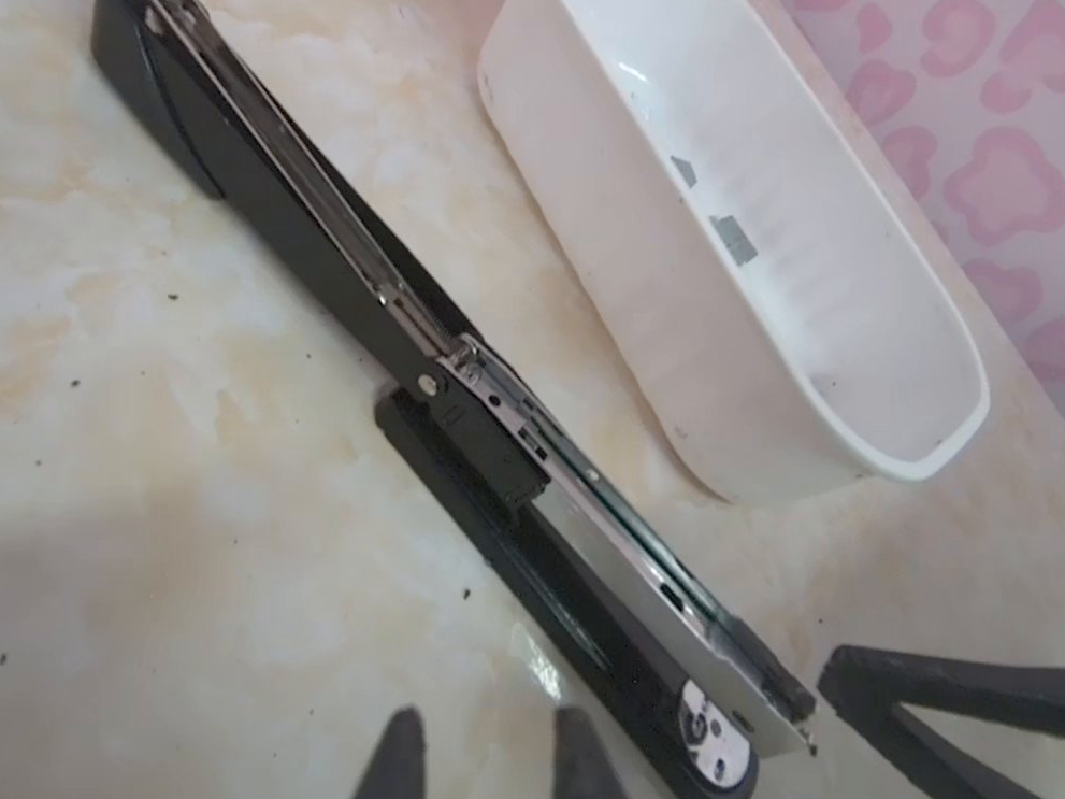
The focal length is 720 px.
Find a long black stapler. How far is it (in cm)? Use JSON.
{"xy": [701, 694], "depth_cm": 21.7}
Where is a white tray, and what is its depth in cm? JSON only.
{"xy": [787, 268], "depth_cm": 37.3}
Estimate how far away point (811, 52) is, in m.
0.62
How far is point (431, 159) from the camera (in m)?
0.28
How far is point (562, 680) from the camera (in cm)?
20.4
